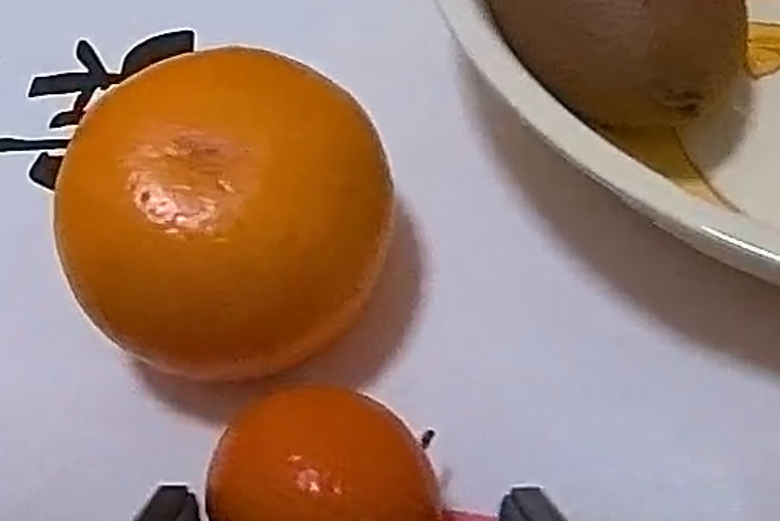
In this wrist photo, which way must the large orange at pixel (223, 185) be shifted sideways to sit at the horizontal centre?

right

Is the large orange at pixel (223, 185) too wide for a parallel gripper with a 8 centimetres stroke?

no

